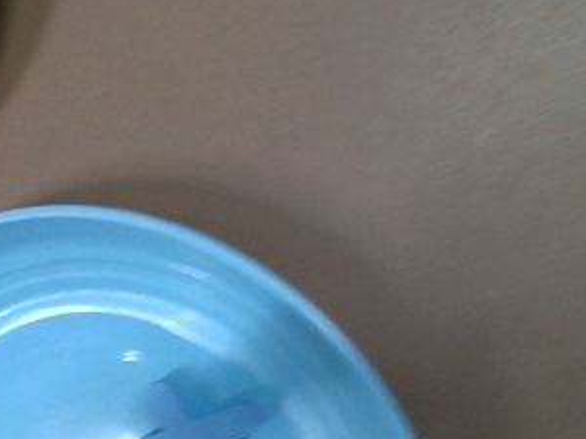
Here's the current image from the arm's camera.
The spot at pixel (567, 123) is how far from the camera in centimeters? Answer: Roughly 19.6 cm
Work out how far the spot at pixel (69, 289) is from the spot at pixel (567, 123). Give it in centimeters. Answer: Roughly 13.5 cm
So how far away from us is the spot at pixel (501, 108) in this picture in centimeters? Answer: Roughly 19.9 cm
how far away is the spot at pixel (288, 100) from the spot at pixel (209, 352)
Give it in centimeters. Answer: Roughly 7.1 cm
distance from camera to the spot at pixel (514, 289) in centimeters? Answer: Roughly 19.7 cm
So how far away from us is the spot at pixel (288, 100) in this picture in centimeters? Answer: Roughly 20.8 cm
